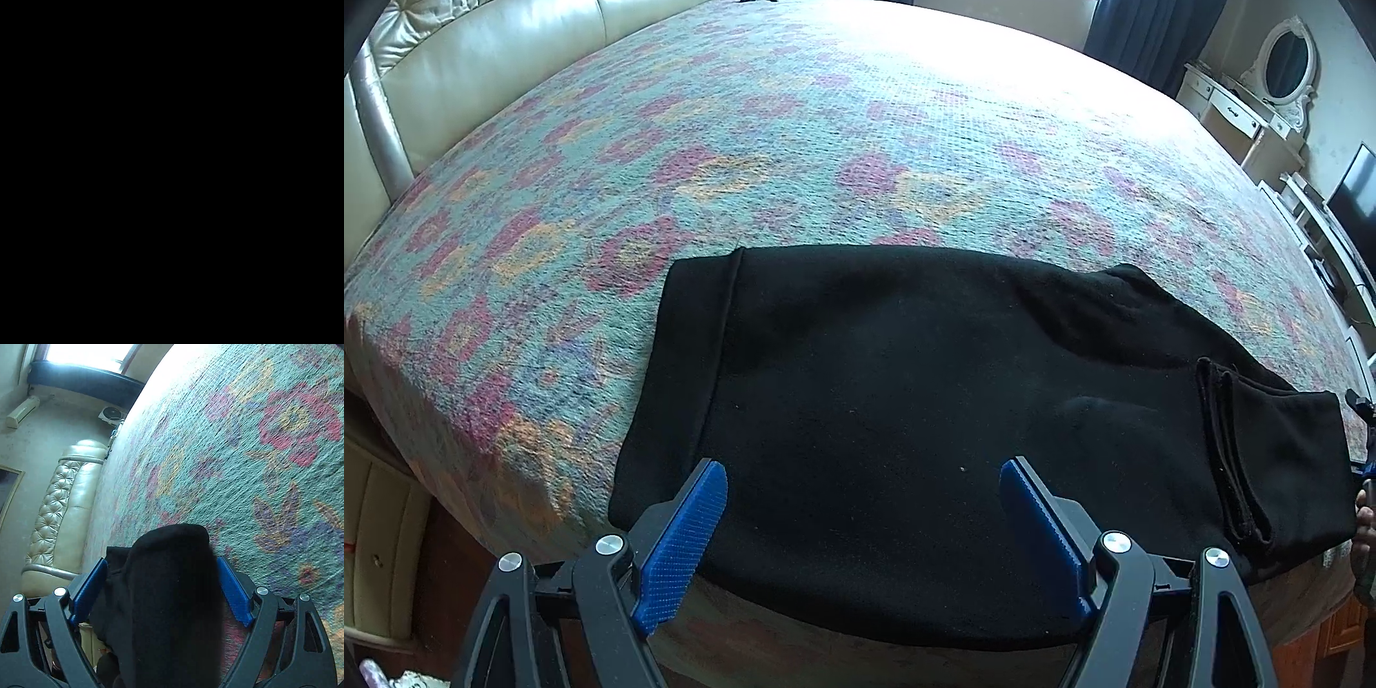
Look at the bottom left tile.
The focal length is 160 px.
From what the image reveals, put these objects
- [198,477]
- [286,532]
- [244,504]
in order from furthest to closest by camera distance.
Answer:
[198,477] → [244,504] → [286,532]

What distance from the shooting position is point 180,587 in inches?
4.26

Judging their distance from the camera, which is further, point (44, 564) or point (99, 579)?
point (44, 564)

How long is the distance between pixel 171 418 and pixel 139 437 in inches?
9.93

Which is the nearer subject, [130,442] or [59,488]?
[130,442]

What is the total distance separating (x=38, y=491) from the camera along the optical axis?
54.19 inches

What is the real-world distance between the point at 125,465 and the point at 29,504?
1577mm

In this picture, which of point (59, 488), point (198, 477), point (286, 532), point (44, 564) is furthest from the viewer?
point (59, 488)

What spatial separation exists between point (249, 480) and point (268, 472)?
1.8cm

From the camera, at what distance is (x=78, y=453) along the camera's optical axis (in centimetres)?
155.7

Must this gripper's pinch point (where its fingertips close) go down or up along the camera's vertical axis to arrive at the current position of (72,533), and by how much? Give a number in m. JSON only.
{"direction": "down", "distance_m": 0.116}

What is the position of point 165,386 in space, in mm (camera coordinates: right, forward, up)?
(-13, 403, 417)

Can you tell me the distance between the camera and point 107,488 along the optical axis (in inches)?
33.17

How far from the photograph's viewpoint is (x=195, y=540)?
0.122 metres

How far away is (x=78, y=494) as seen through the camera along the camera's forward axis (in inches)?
54.57

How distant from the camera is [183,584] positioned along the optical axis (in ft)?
0.357

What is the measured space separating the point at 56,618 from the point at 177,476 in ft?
0.631

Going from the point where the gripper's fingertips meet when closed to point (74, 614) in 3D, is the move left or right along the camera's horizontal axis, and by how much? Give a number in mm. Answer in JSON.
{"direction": "left", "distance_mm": 41}

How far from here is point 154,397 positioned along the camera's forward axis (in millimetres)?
492

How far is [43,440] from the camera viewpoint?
160.3cm

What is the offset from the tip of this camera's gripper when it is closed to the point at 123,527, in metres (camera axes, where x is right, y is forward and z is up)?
(-0.106, 0.232, 0.009)

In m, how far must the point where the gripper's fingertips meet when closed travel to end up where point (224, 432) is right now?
0.134

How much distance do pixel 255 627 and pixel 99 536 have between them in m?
0.717

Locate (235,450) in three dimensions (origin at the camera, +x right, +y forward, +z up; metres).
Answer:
(0.056, 0.126, 0.057)

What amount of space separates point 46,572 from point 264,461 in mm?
1466

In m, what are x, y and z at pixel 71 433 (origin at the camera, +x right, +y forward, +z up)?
(-1.498, 1.870, 1.256)

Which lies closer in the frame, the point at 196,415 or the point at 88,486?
the point at 196,415
